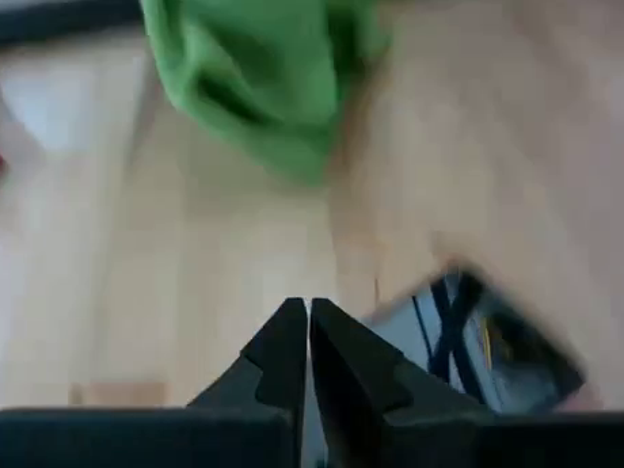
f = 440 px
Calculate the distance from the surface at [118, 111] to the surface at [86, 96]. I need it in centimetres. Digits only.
4.7
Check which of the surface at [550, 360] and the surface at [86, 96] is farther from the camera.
surface at [86, 96]
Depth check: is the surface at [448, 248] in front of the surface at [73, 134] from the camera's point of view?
yep
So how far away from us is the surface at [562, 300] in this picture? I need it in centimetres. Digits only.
22.7
